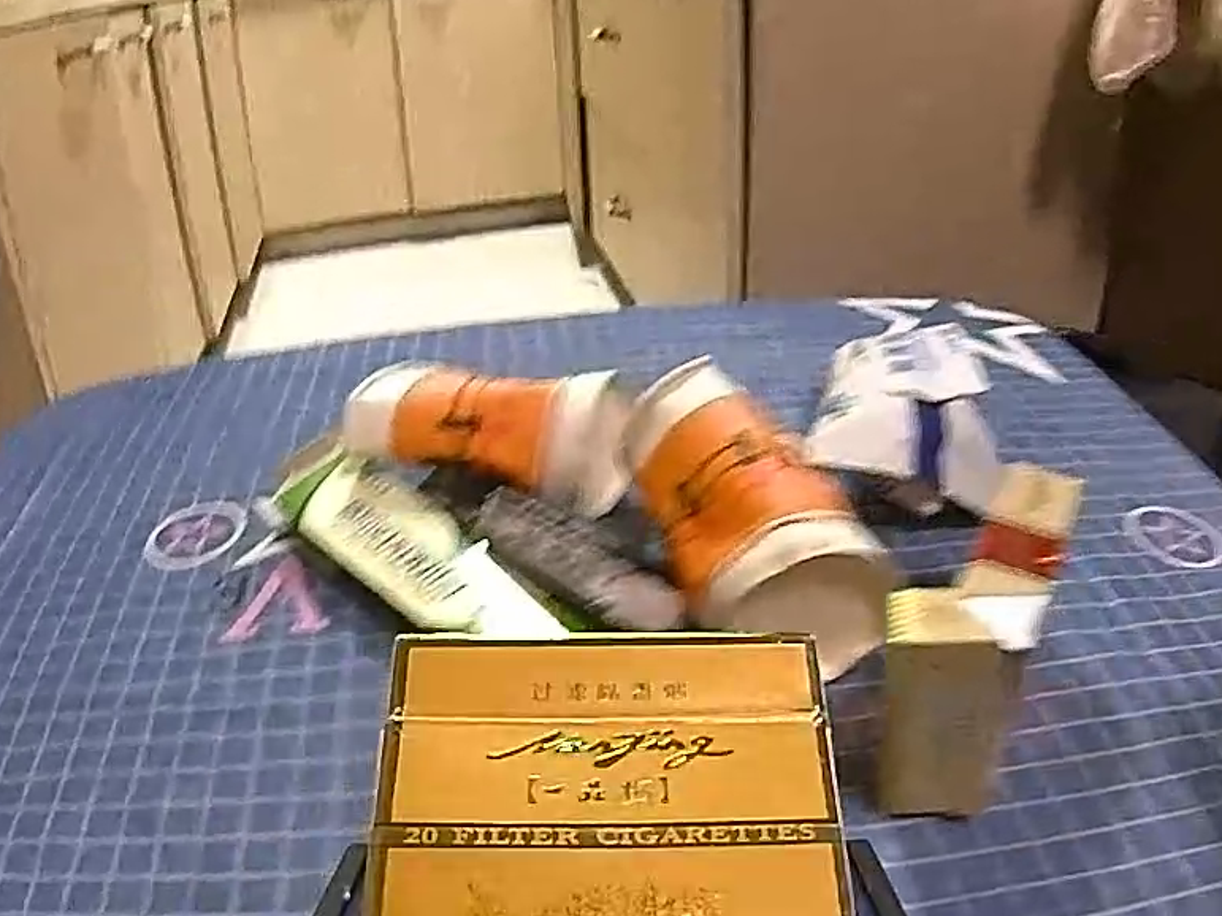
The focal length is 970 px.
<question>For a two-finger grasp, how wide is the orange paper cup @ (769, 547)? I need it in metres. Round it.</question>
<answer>around 0.05 metres</answer>
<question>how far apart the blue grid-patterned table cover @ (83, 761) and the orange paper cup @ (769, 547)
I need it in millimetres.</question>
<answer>around 210 millimetres</answer>
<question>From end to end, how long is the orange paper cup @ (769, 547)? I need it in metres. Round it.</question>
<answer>around 0.10 metres</answer>
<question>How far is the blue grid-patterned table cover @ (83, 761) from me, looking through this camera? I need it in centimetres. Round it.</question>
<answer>around 26 centimetres</answer>
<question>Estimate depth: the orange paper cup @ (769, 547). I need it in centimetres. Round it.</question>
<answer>around 25 centimetres</answer>
